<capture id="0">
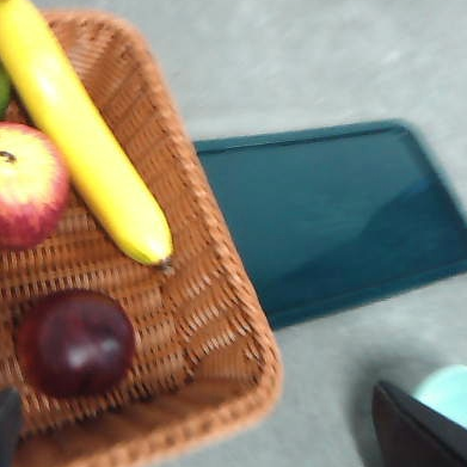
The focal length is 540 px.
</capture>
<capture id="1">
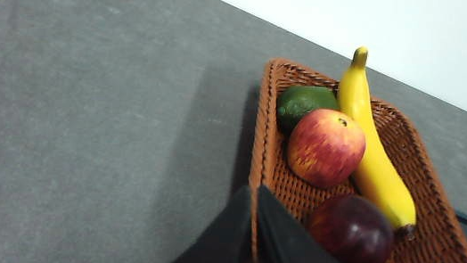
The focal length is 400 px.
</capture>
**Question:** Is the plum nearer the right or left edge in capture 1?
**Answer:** right

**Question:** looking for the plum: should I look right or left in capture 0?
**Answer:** left

